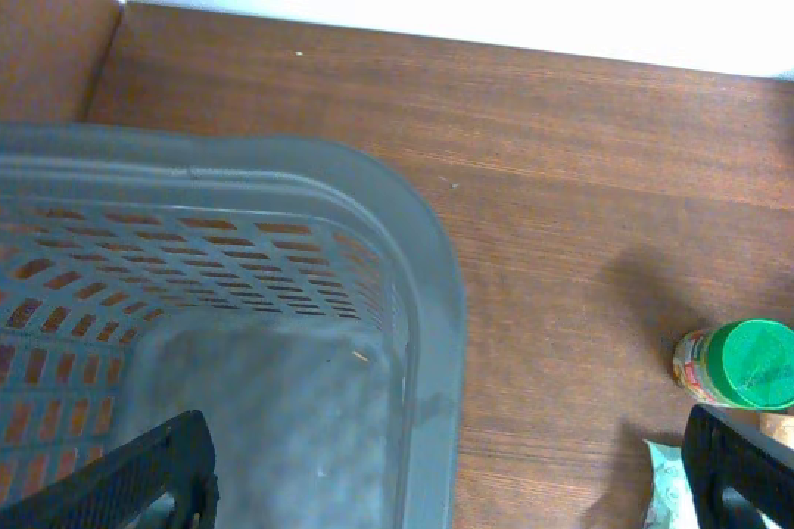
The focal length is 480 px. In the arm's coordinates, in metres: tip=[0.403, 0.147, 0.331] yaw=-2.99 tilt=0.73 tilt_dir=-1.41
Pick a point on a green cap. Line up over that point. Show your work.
Green cap: at (759, 361)
Spot straight below the gripper: (448, 422)
Gap right in the picture ≈ 0.230 m
Gap up in the picture ≈ 0.037 m
Picture right, in the arm's axes = (cos(yaw), sin(yaw)) = (cos(-2.99), sin(-2.99)) = (-0.989, -0.151)
Picture up, in the arm's axes = (-sin(yaw), cos(yaw)) = (0.151, -0.989)
Move = gap right * picture right + gap up * picture up = 0.230 * (-0.989, -0.151) + 0.037 * (0.151, -0.989) = (-0.222, -0.071) m
Goal = tip + move = (0.403, 0.147) + (-0.222, -0.071) = (0.181, 0.076) m
Length of the move = sqrt((-0.222)^2 + (-0.071)^2) = 0.233 m
Lined up before moving (within 0.02 m)? 0.233 >= 0.02, so no
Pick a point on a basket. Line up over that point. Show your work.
Basket: at (221, 279)
Spot straight below the gripper: (448, 422)
Gap right in the picture ≈ -0.150 m
Gap up in the picture ≈ 0.081 m
Picture right, in the arm's axes = (cos(yaw), sin(yaw)) = (cos(-2.99), sin(-2.99)) = (-0.989, -0.151)
Picture up, in the arm's axes = (-sin(yaw), cos(yaw)) = (0.151, -0.989)
Move = gap right * picture right + gap up * picture up = -0.150 * (-0.989, -0.151) + 0.081 * (0.151, -0.989) = (0.161, -0.057) m
Goal = tip + move = (0.403, 0.147) + (0.161, -0.057) = (0.564, 0.090) m
Length of the move = sqrt(0.161^2 + (-0.057)^2) = 0.171 m
Lined up before moving (within 0.02 m)? 0.171 >= 0.02, so no
